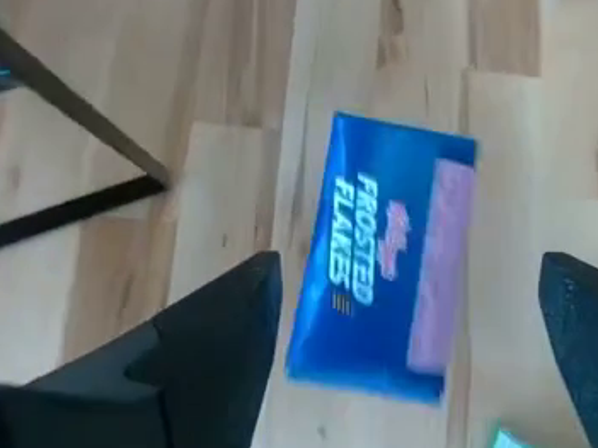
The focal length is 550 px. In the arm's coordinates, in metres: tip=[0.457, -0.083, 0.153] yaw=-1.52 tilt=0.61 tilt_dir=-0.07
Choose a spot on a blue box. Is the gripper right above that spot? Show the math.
Blue box: at (391, 256)
Spot straight below the gripper: (396, 291)
Offset right in the picture ≈ -0.002 m
Offset up in the picture ≈ 0.009 m
Picture right, in the arm's axes = (cos(yaw), sin(yaw)) = (cos(-1.52), sin(-1.52)) = (0.051, -0.999)
Picture up, in the arm's axes = (-sin(yaw), cos(yaw)) = (0.999, 0.051)
Move = offset right × picture right + offset up × picture up = -0.002 × (0.051, -0.999) + 0.009 × (0.999, 0.051) = (0.009, 0.002) m
New position = tip + move = (0.457, -0.083) + (0.009, 0.002) = (0.466, -0.081) m
Length of the move = √(0.009² + 0.002²) = 0.009 m
Lined up (within 0.02 m)? 0.009 < 0.02, so yes
